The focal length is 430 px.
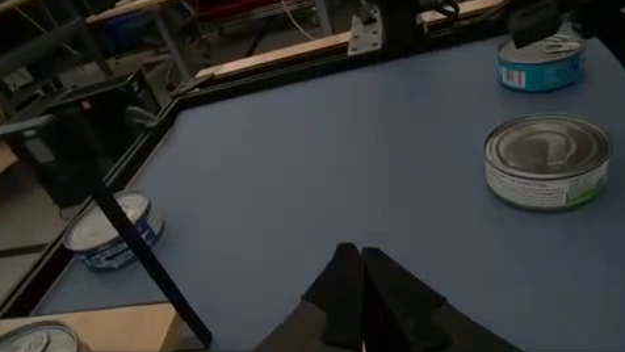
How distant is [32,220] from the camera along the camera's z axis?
8.016ft

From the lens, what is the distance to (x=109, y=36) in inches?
141.71

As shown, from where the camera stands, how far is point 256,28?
3.889m

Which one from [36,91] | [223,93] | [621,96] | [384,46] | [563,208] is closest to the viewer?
[563,208]

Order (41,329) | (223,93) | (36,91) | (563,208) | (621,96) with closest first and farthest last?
(41,329), (563,208), (621,96), (223,93), (36,91)

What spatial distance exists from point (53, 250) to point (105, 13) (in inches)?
130.29

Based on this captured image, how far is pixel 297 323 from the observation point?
2.59 inches

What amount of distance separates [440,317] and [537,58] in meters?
0.433

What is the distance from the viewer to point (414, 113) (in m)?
0.470

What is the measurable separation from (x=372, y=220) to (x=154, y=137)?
0.391 meters

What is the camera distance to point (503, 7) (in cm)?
56.1

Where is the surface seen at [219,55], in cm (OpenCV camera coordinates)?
(-76.8, -99.9, 362.6)

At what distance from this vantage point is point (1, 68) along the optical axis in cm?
308.7

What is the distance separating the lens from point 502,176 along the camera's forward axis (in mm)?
307

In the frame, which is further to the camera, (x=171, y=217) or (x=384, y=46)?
(x=384, y=46)

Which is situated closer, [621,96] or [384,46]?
[621,96]

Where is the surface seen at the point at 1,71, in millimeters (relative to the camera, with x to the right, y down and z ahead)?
(-2184, -732, 3087)

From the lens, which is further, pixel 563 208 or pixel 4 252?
pixel 4 252

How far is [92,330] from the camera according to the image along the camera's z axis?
27.5 centimetres

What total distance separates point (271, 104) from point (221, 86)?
12.5 cm

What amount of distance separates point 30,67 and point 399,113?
390.5 centimetres

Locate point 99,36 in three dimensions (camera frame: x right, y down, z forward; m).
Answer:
(-1.738, -1.138, 3.571)

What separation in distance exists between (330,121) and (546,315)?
0.334 m
